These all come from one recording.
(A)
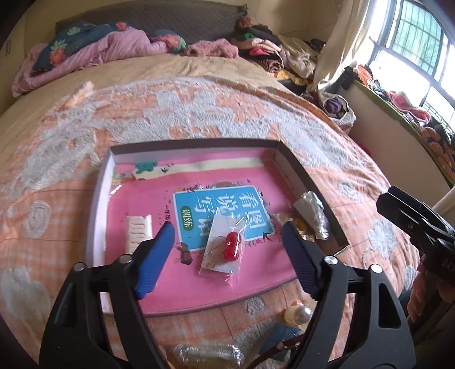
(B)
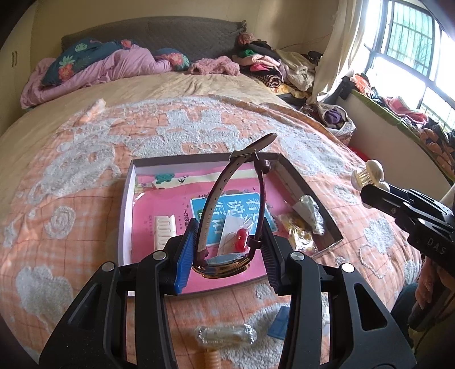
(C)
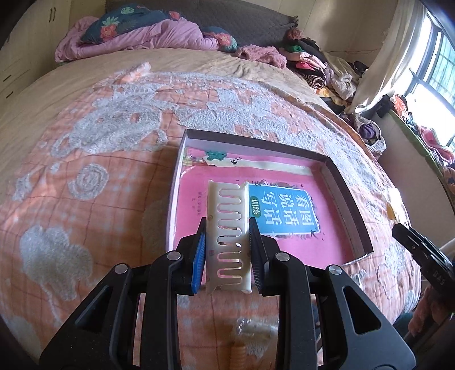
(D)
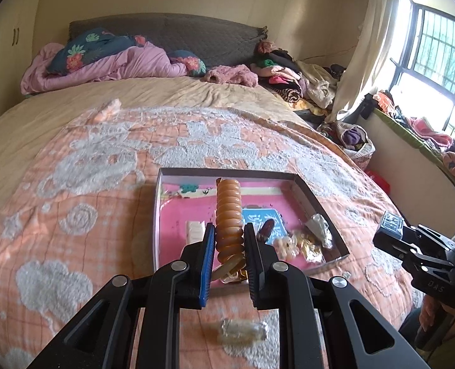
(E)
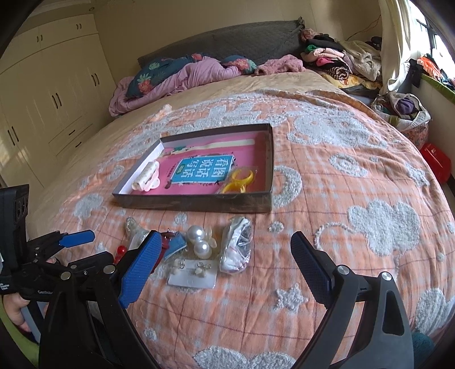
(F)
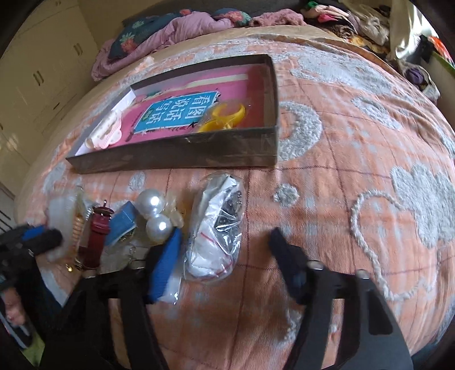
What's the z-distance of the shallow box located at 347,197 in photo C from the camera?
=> 27.8 centimeters
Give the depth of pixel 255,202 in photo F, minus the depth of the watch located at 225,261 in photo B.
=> 2.6 centimeters
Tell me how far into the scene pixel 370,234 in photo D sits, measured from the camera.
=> 36.0 centimeters
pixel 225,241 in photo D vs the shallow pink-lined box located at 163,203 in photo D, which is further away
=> The shallow pink-lined box located at 163,203 in photo D
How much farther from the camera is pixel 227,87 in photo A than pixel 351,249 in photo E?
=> 41.9 centimeters
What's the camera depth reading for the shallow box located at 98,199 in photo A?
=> 16.9 centimeters
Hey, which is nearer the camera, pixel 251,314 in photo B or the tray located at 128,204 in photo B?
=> Pixel 251,314 in photo B
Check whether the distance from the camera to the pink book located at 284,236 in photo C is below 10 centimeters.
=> No
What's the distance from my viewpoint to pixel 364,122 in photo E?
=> 35.6 centimeters
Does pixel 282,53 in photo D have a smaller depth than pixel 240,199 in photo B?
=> No
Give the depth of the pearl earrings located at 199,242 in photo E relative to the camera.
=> 21.2 centimeters
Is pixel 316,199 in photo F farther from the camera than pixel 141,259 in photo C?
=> No
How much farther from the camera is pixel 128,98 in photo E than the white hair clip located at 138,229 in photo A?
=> 119.0 centimeters
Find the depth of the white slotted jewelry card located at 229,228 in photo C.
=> 10.4 centimeters
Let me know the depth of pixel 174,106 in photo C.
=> 37.3 centimeters
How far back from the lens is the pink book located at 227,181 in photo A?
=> 26.6 centimeters
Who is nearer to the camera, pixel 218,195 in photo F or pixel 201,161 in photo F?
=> Pixel 218,195 in photo F
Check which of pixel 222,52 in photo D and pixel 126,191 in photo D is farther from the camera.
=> Pixel 222,52 in photo D
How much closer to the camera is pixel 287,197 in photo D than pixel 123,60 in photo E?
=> 144.4 centimeters
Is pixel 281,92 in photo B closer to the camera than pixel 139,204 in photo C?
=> No
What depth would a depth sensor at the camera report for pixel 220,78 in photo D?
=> 124.3 centimeters
